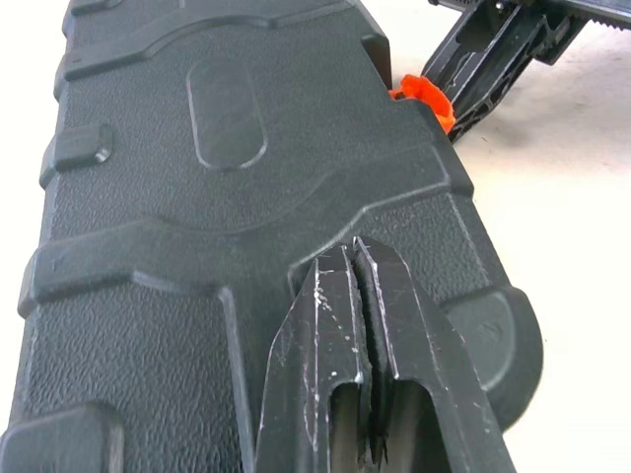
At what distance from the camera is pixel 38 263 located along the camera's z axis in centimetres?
10.6

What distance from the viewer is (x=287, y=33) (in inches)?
5.94

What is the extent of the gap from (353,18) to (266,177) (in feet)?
0.267

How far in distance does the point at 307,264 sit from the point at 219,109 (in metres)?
0.074

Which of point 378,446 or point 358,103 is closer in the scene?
point 378,446

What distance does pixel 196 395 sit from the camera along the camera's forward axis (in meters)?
0.088

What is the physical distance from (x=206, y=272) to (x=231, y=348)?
23 millimetres

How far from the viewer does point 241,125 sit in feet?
0.454

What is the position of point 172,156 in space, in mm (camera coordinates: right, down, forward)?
(-49, -28, 133)

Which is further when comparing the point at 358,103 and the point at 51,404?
the point at 358,103

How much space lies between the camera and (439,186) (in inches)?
4.66

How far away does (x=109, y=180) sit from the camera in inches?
5.08

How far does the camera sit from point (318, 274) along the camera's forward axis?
0.076 metres

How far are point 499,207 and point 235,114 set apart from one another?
0.108 metres

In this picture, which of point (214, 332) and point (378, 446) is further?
point (214, 332)

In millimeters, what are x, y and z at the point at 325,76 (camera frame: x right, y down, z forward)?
(4, -59, 142)

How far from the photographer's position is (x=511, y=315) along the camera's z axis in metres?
0.095

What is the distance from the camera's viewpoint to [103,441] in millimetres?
83

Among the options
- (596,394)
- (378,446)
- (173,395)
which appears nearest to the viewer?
(378,446)

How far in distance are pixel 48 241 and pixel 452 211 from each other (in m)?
0.120

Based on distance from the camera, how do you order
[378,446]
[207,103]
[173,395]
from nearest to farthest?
[378,446], [173,395], [207,103]

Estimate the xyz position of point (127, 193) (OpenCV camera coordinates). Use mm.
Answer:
(-61, -14, 125)

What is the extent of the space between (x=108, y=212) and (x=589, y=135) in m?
0.200
